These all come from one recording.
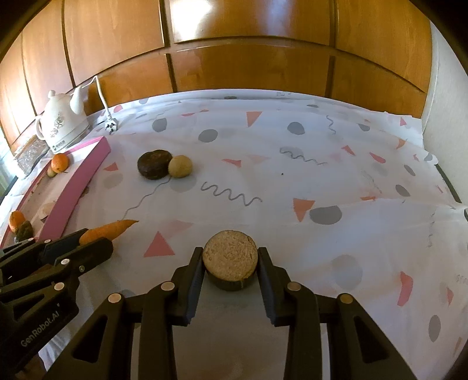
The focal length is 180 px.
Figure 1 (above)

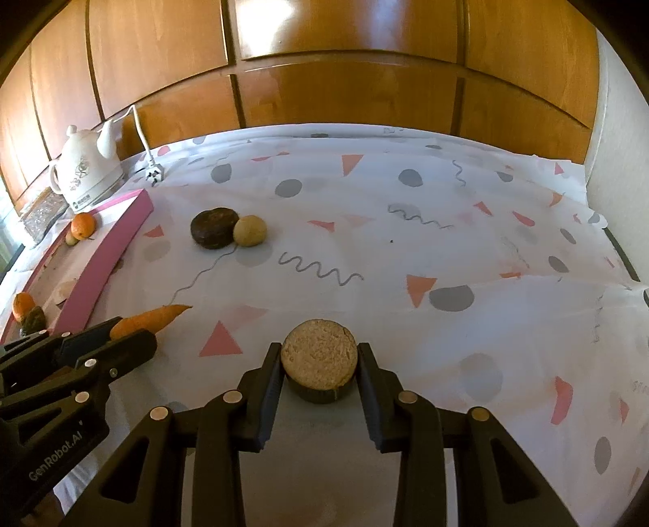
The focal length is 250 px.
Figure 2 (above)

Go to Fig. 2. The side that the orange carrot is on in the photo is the left.
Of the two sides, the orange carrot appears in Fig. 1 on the left.
